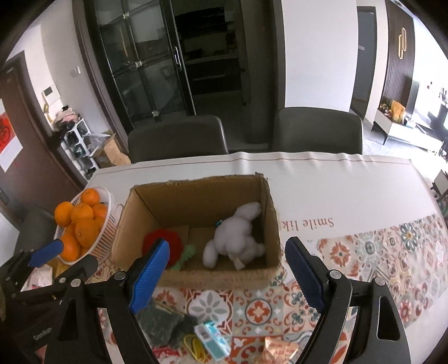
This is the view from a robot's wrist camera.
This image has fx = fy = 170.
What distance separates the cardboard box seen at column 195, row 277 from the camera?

The camera is 7.4in from the cardboard box seen at column 195, row 277.

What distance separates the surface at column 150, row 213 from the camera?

The camera is 13.4in from the surface at column 150, row 213.

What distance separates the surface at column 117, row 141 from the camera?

The camera is 57.1in from the surface at column 117, row 141.

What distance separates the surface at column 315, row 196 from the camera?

The camera is 15.8in from the surface at column 315, row 196.

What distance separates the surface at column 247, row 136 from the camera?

The camera is 66.5in from the surface at column 247, row 136.

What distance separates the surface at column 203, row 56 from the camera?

The camera is 94.5in from the surface at column 203, row 56.

